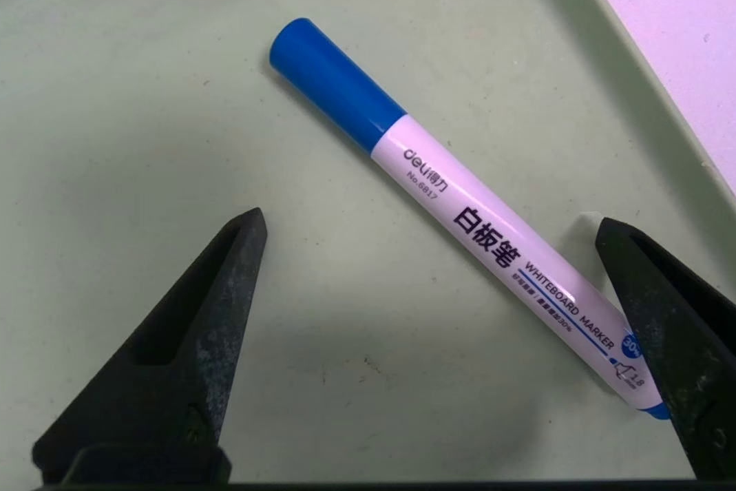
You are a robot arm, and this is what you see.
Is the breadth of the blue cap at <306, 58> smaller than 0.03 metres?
Yes.

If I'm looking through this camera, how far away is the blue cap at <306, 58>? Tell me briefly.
0.11 metres or so.

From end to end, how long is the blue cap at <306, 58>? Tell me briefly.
Somewhere around 0.04 metres.

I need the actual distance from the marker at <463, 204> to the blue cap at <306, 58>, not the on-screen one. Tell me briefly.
Roughly 0.06 metres.

